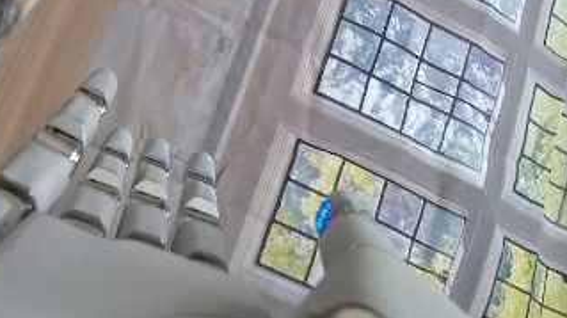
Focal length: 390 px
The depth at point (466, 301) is 64cm.
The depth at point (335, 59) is 59cm.
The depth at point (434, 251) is 63cm.
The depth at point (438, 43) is 65cm.
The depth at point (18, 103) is 28cm.
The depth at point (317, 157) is 56cm.
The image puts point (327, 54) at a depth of 59cm.
